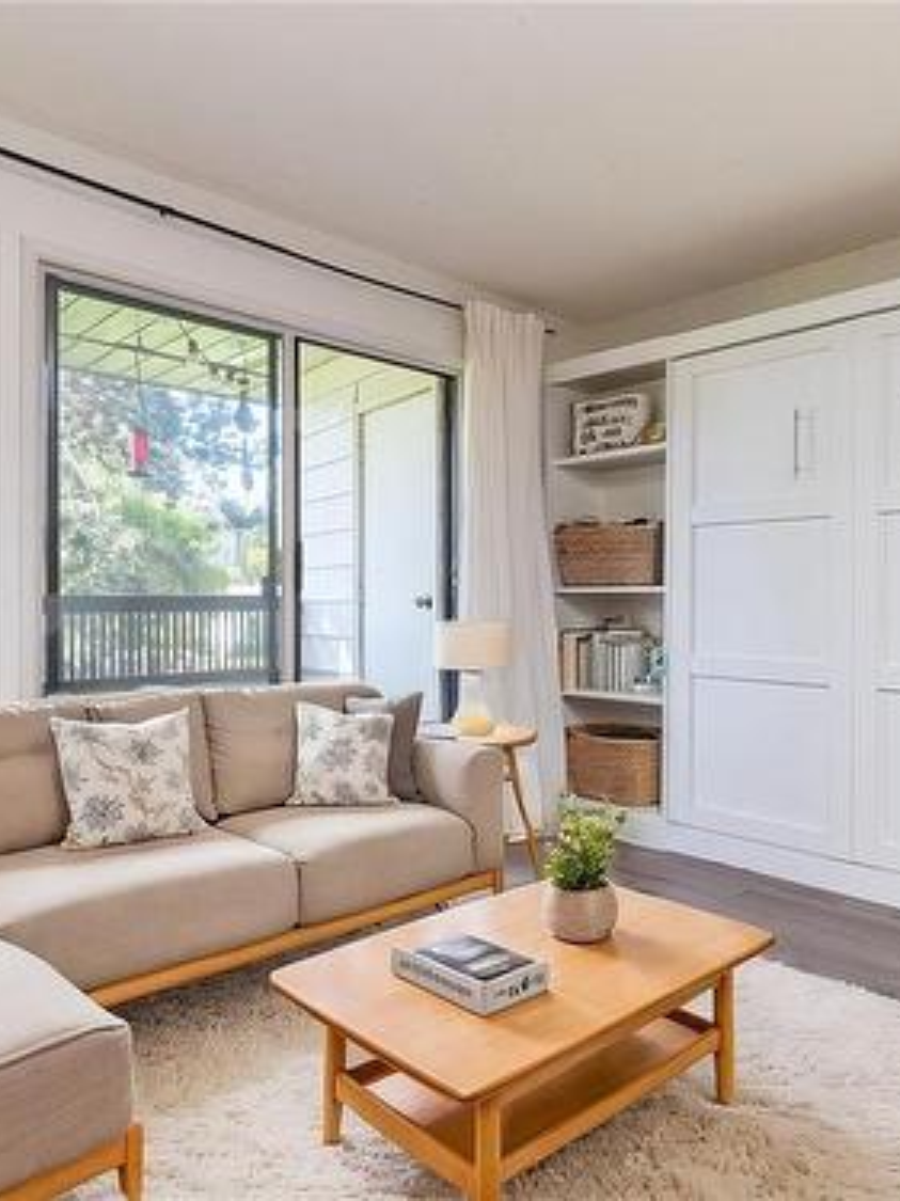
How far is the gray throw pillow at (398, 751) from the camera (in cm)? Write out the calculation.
Edges: (400, 696), (400, 800)
Actual size: about 36.9 cm
Apparent size = 800 - 696 = 104 px
Focal length: about 880 px
Distance = focal length * actual size / apparent size = 880 * 36.9 / 104 = 312.2 cm
